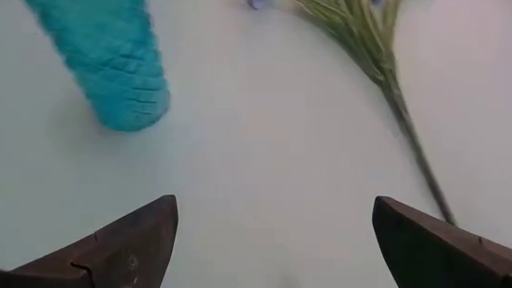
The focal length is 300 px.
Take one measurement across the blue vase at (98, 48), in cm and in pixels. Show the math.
Physical size ≈ 5.2 cm
Edges: (69, 67), (149, 17)
Size in pixels = √((149 - 69)² + (67 - 17)²) = 94 px
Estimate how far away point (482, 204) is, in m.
0.210
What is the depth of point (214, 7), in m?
0.283
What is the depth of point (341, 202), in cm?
20.3
